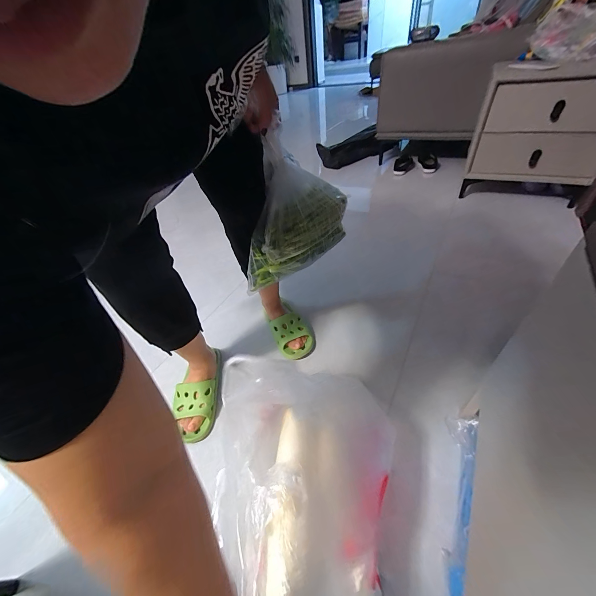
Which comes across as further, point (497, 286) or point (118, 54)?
point (497, 286)

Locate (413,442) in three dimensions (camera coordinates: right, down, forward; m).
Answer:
(0.241, 0.302, 0.554)

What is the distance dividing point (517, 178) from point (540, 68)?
15.02 inches

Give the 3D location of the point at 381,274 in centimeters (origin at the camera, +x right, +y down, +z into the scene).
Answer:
(49.3, -14.1, 157.0)

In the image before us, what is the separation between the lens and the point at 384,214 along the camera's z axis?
5.400 ft

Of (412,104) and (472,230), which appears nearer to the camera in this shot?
(472,230)

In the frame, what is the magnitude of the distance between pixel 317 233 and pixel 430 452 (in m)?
0.496

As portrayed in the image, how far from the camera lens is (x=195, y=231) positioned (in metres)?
0.977

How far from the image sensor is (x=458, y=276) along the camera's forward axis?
1290mm

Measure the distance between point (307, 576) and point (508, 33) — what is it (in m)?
2.046

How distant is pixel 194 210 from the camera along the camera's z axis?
3.223 feet

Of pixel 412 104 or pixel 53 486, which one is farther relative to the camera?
pixel 412 104

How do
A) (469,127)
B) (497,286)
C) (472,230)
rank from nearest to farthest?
(497,286) < (472,230) < (469,127)

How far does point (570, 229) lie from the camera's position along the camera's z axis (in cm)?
102.3

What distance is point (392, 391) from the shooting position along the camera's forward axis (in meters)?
0.636

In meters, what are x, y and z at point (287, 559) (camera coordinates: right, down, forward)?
(-0.015, 0.373, 0.380)

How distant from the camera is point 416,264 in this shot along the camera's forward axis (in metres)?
1.469

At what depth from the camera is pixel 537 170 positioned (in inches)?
42.99

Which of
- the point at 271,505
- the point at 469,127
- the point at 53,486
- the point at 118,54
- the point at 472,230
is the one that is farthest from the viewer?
the point at 469,127

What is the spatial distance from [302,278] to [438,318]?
79.9 centimetres

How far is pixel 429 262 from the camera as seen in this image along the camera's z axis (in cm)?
142.4

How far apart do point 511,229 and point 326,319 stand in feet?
3.242

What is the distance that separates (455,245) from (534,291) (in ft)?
1.414
